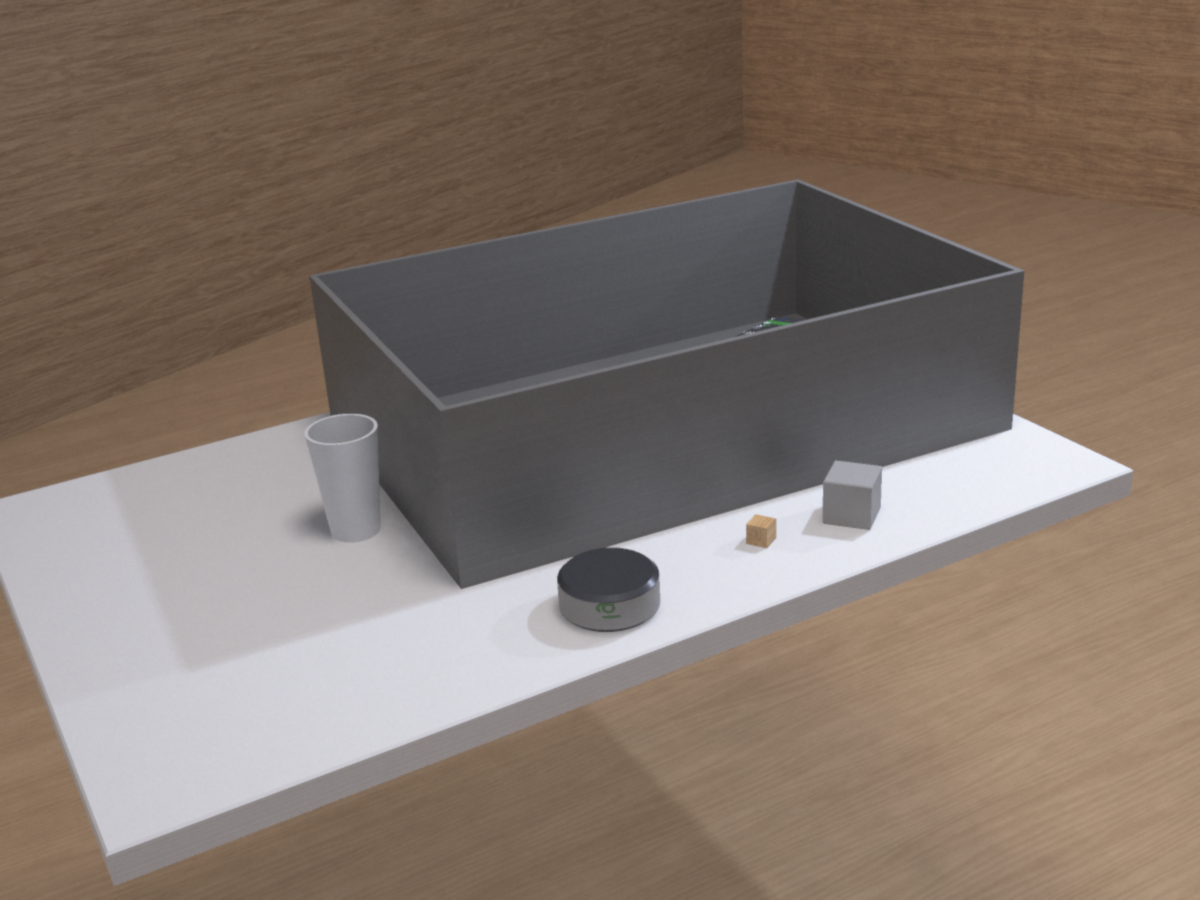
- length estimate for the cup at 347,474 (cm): 12
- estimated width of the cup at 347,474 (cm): 5
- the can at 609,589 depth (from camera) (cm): 116
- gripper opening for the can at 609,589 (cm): 8
